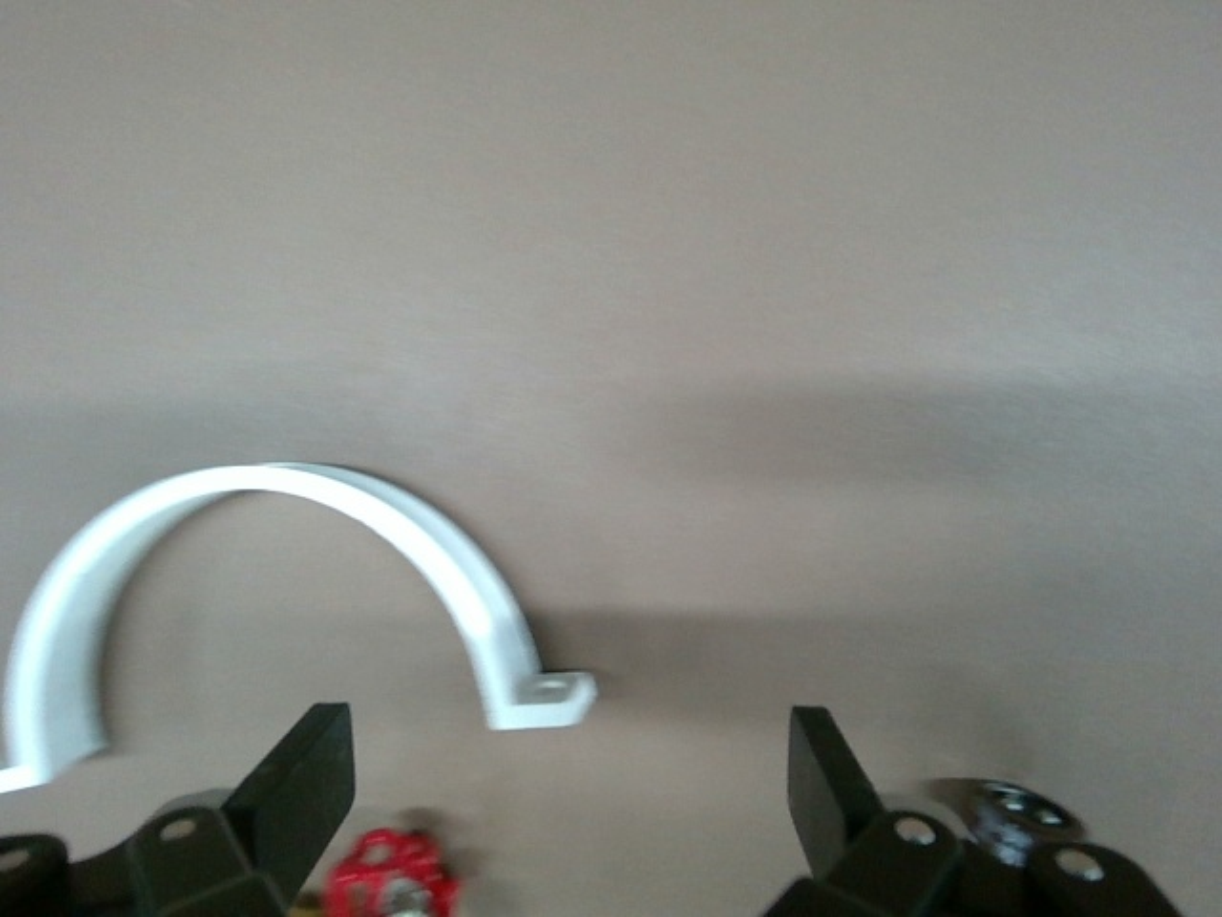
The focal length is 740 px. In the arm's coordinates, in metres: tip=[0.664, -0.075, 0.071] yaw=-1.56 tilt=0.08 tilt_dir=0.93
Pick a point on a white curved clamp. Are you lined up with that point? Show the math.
White curved clamp: pixel (447, 562)
Where the gripper would land: (601, 647)
Offset right in the picture ≈ -0.043 m
Offset up in the picture ≈ 0.032 m
Picture right, in the arm's axes = (cos(yaw), sin(yaw)) = (cos(-1.56), sin(-1.56)) = (0.011, -1.000)
Picture up, in the arm's axes = (-sin(yaw), cos(yaw)) = (1.000, 0.011)
Move = offset right × picture right + offset up × picture up = -0.043 × (0.011, -1.000) + 0.032 × (1.000, 0.011) = (0.032, 0.043) m
Goal = tip + move = (0.664, -0.075) + (0.032, 0.043) = (0.696, -0.032) m
Distance to move = √(0.032² + 0.043²) = 0.054 m
Lined up (within 0.02 m)? 0.054 ≥ 0.02, so no
